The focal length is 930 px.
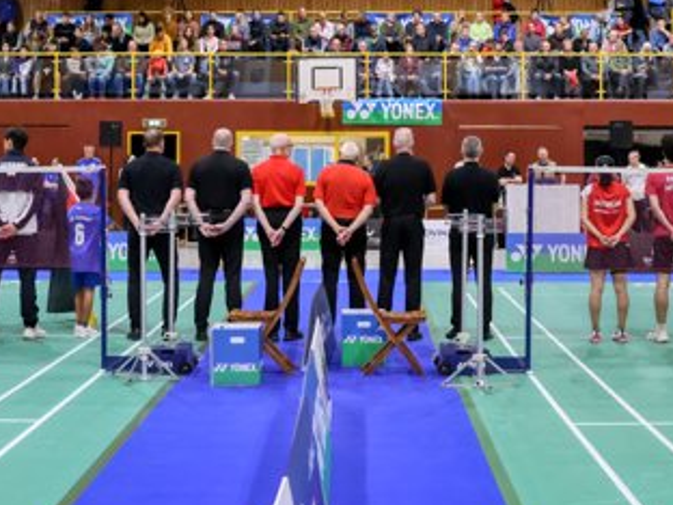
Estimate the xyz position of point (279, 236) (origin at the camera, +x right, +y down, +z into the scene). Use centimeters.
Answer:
(-54, -17, 918)

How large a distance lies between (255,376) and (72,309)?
4786 millimetres

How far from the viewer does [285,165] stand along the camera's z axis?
920cm

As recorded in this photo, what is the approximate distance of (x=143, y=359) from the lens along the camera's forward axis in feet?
28.2

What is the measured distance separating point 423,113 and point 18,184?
39.5ft

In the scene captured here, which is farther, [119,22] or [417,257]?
[119,22]

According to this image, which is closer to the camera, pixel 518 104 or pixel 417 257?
pixel 417 257

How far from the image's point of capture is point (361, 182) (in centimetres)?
900

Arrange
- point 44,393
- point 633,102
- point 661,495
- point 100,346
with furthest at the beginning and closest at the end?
1. point 633,102
2. point 100,346
3. point 44,393
4. point 661,495

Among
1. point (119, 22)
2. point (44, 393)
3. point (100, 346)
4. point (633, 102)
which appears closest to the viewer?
point (44, 393)

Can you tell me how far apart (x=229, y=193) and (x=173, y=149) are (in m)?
12.8

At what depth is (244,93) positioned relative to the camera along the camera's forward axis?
21072mm

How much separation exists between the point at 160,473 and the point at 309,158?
1544 centimetres

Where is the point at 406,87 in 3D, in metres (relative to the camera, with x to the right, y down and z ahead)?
(1.60, -3.72, 20.68)

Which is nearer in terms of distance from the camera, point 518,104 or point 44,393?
point 44,393

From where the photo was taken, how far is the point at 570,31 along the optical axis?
22508 millimetres

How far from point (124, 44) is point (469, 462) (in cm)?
1934

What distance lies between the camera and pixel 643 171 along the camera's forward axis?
31.4 ft

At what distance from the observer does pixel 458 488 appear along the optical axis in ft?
17.9

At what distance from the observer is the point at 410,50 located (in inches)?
830

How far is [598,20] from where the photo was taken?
24.2 metres

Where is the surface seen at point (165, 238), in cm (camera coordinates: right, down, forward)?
(-204, -19, 1133)

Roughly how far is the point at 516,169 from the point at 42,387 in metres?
14.1
